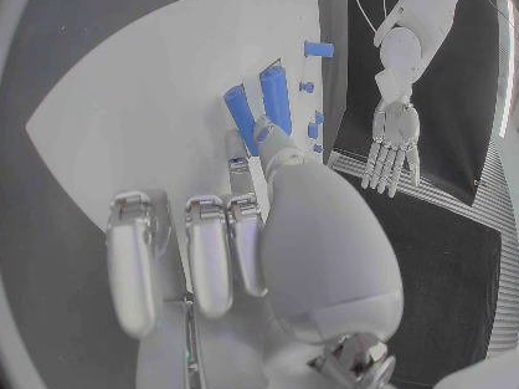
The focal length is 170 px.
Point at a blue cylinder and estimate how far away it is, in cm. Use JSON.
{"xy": [273, 85], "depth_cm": 14.8}
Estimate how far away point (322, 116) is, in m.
0.326
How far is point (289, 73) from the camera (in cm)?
21.5
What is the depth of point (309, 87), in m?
0.237
